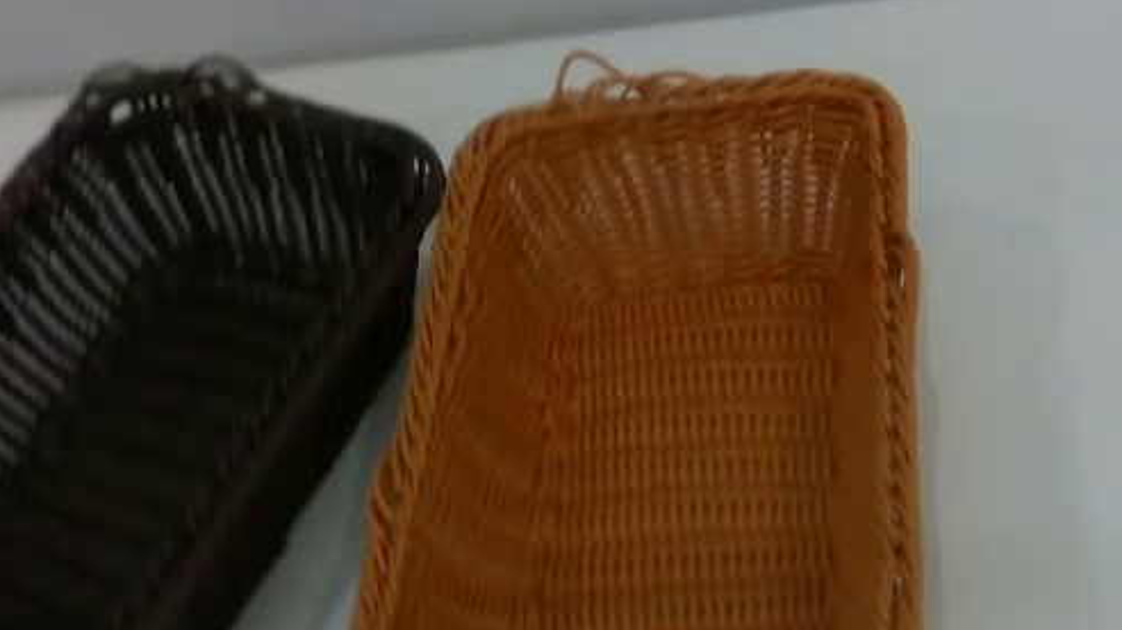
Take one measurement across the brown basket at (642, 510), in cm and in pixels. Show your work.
Real size: about 19.9 cm
Edge pixels: (408, 385), (912, 422)
Size in the image = sqrt((912 - 408)^2 + (422 - 385)^2) = 505 px
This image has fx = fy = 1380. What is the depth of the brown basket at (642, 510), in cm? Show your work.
Distance = focal length * real size / size in the image = 1380 * 19.9 / 505 = 54.4 cm
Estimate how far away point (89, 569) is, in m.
0.633
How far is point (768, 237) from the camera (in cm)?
63.8
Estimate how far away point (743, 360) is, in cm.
62.5
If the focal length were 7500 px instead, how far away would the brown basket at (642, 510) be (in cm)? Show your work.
Distance = focal length * real size / size in the image = 7500 * 19.9 / 505 = 295.5 cm
